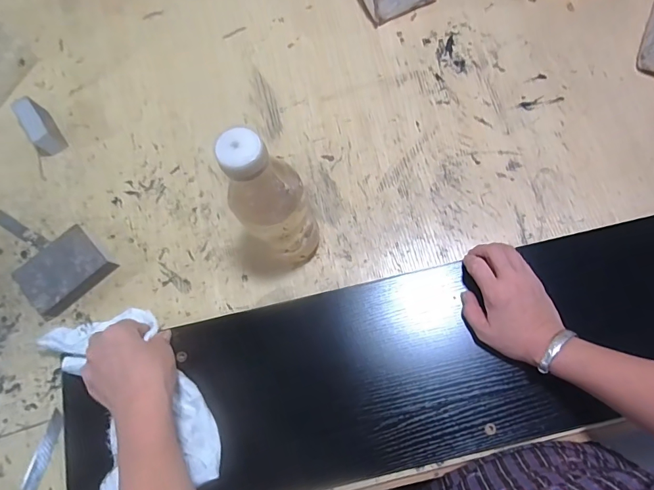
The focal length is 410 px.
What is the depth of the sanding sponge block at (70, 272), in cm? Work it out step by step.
Endpoints: (27, 300), (95, 244)
Actual span ≈ 11.0 cm
Apparent span = √((95 − 27)² + (300 − 244)²) = 88 px
Depth = focal length × actual span ÷ apparent span = 410 × 11.0 ÷ 88 = 51.2 cm
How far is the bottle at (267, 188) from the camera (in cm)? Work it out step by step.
Endpoints: (222, 132), (310, 259)
Actual span ≈ 16.1 cm
Apparent span = √((310 − 222)² + (259 − 132)²) = 155 px
Depth = focal length × actual span ÷ apparent span = 410 × 16.1 ÷ 155 = 42.6 cm
